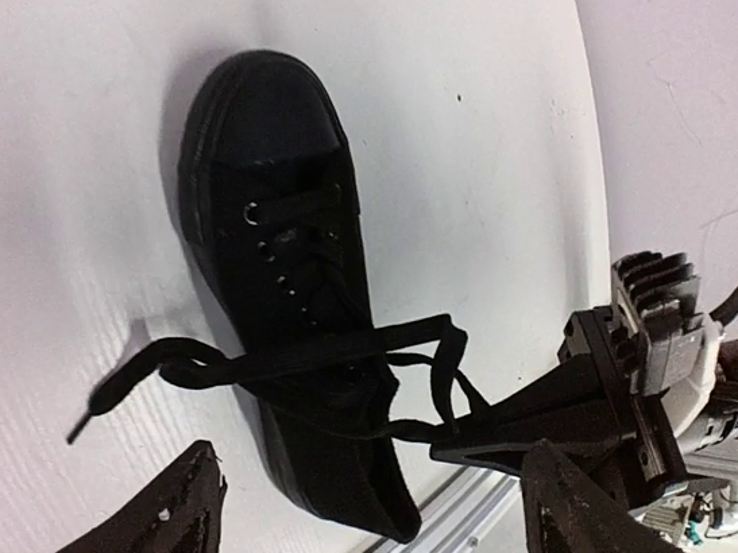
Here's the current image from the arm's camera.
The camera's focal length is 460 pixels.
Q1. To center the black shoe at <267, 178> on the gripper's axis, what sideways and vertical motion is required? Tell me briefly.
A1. Shift 44 millimetres left and 29 millimetres up.

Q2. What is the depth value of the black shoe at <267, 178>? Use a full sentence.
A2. Judging by eye, the black shoe at <267, 178> is 179 millimetres from the camera.

